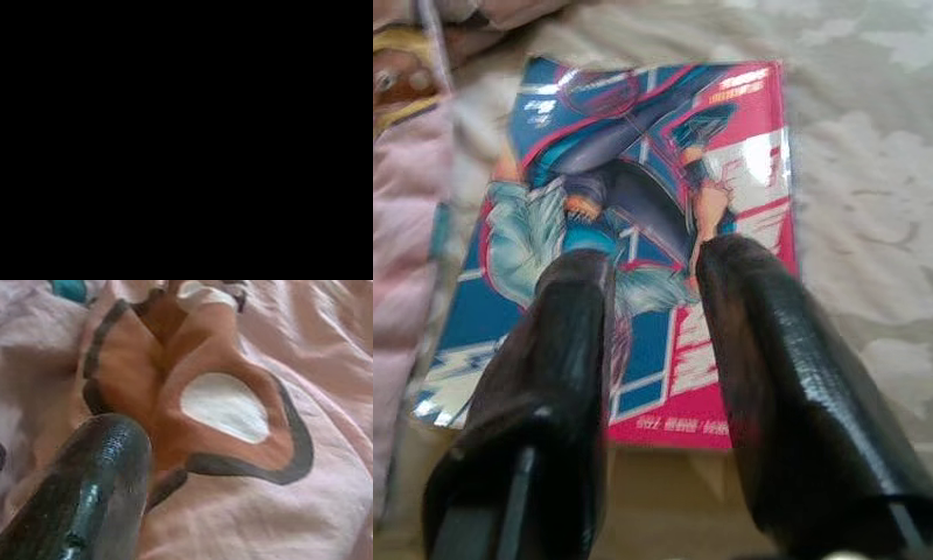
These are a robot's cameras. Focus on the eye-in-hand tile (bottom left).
Q1. Distance from camera to the spot at <26, 290>: does it exceed 80 cm?
A1. no

Q2. So how far is the spot at <59, 459> from the spot at <203, 497>? Use a full sentence.
A2. The distance from the spot at <59, 459> to the spot at <203, 497> is 12.9 cm.

Q3. Given the spot at <159, 483> and the spot at <357, 345>, return the one closer to the camera. Use a full sentence.
A3. Comparing the spot at <159, 483> and the spot at <357, 345>, the smaller distance from the camera belongs to the spot at <159, 483>.

Q4. Which has the lower depth value, the spot at <242, 355> or the spot at <59, 459>? Use a full sentence.
A4. Checking the spot at <242, 355> against the spot at <59, 459>, the one with less depth is the spot at <59, 459>.

Q5. Not the pixel distance, the real one: how far is the spot at <227, 358> from the spot at <242, 355>? Use a full sentence.
A5. The actual distance between the spot at <227, 358> and the spot at <242, 355> is close to 0.8 cm.

Q6. What depth would a depth sensor at the camera report for the spot at <203, 497>? Use a full sentence.
A6. The distance from the camera to the spot at <203, 497> is 21.1 cm.

Q7. What is the distance between the camera and the spot at <227, 358>? Use a full sentence.
A7. The spot at <227, 358> appears at a camera distance of 26.7 cm.

